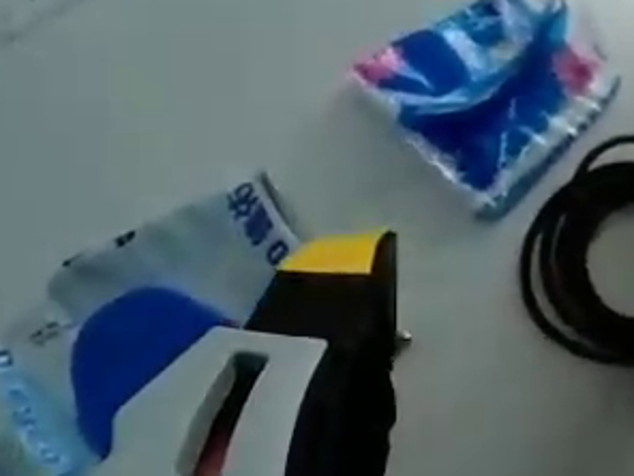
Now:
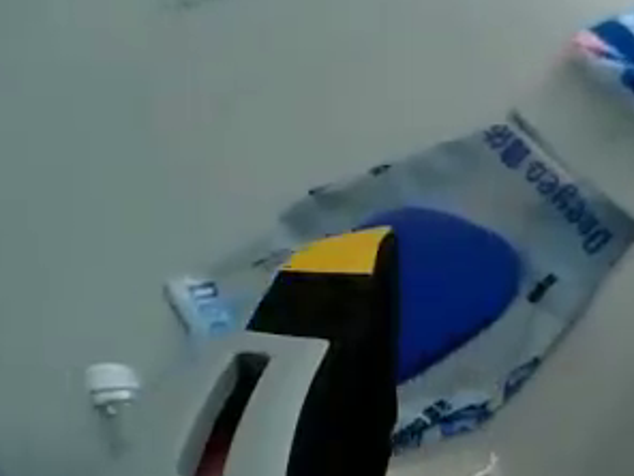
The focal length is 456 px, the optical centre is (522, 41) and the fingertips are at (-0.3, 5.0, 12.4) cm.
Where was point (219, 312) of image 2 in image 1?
[14, 380]
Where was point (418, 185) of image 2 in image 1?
[162, 260]
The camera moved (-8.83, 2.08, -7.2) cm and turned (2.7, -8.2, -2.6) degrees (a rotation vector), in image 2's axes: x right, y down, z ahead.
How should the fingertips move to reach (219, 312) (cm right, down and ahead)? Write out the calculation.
In image 1: (14, 380)
Lens distortion: too large to triangulate
Depth ~ 14.3 cm
Right of the camera ~ -13.6 cm
Down from the camera ~ 12.1 cm
From the fingertips = (right, down, depth) - fingertips = (-13.6, 12.1, 14.3) - (-0.3, 5.0, 12.4) = (-13.3, 7.1, 1.9) cm
Is that point where the fingertips would close? no
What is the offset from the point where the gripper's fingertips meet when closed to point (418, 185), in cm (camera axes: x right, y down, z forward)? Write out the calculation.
In image 1: (162, 260)
Lens distortion: too large to triangulate
Depth ~ 22.2 cm
Right of the camera ~ -5.3 cm
Down from the camera ~ 7.4 cm
From the fingertips = (right, down, depth) - fingertips = (-5.3, 7.4, 22.2) - (-0.3, 5.0, 12.4) = (-5.0, 2.4, 9.8) cm
Is that point where the fingertips would close? no
